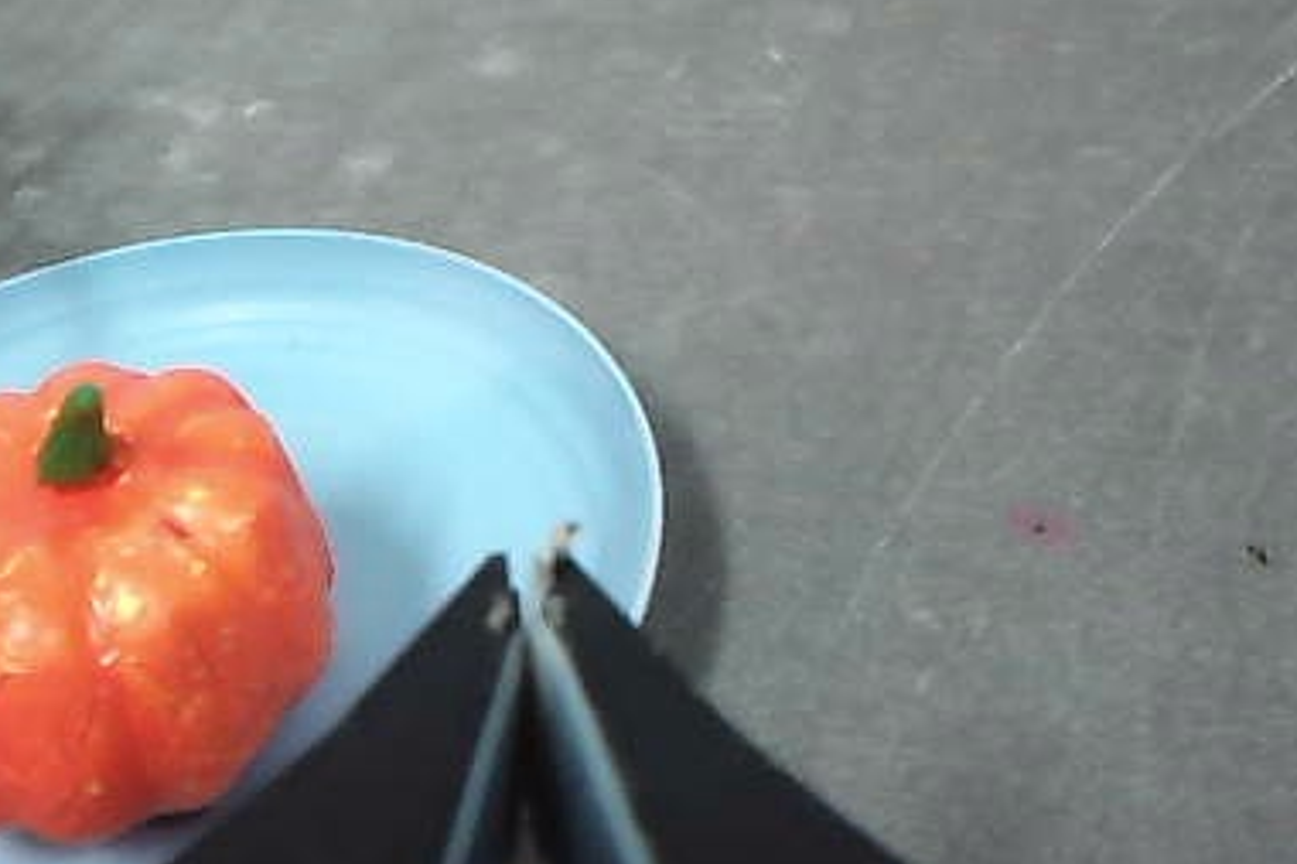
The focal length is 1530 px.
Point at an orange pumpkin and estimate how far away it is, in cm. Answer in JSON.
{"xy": [80, 589], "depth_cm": 22.8}
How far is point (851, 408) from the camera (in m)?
0.32
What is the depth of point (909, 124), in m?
0.41
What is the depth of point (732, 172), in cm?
40.3
